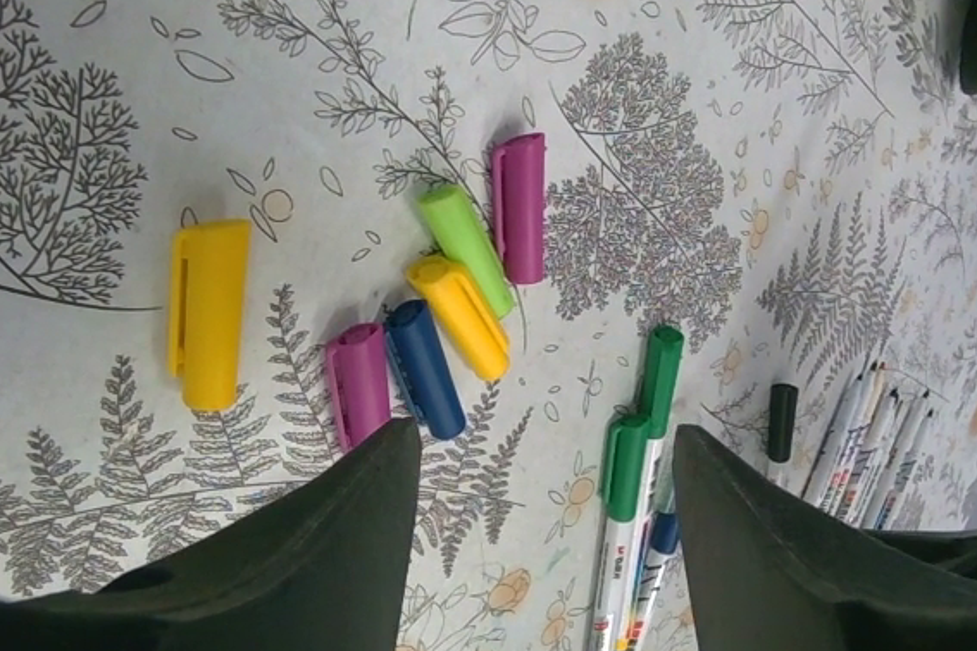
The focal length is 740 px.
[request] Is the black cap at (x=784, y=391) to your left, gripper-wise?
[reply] Nope
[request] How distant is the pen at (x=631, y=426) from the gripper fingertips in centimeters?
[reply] 12.6 cm
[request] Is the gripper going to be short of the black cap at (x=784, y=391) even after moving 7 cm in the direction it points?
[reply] Yep
